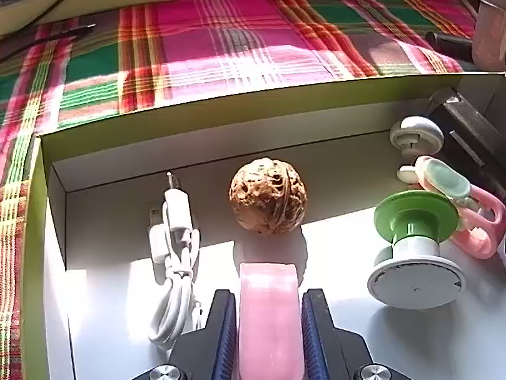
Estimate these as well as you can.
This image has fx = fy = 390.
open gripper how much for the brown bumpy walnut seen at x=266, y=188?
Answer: 2.8 cm.
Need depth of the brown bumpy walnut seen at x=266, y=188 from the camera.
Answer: 13.5 cm.
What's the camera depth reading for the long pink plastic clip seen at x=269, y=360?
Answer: 9.7 cm.
